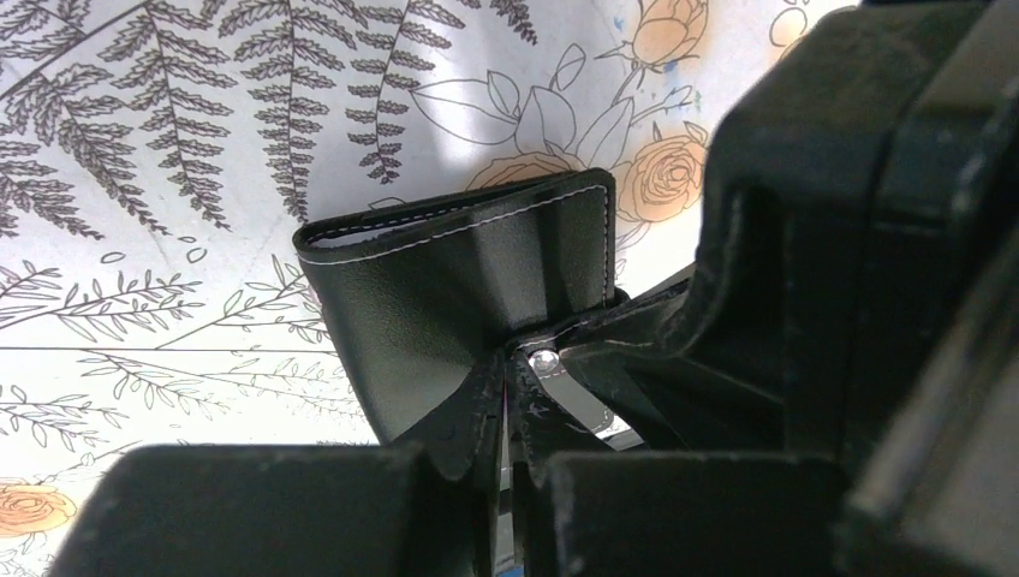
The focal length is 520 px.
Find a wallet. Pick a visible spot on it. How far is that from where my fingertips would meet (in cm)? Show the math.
Where the fingertips would meet: pixel (504, 359), depth ≈ 14.9 cm
Wallet: pixel (451, 273), depth ≈ 12.5 cm
Ahead = object depth - fingertip depth = 12.5 - 14.9 = -2.4 cm
Right of the fingertips ≈ -1.2 cm
Down from the fingertips ≈ -2.4 cm
Straight-line distance = sqrt(ahead^2 + right^2 + down^2) = sqrt((-2.4)^2 + (-1.2)^2 + (-2.4)^2) = 3.6 cm
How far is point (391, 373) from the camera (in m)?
0.14
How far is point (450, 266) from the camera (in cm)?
12.3
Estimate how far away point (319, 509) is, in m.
0.03
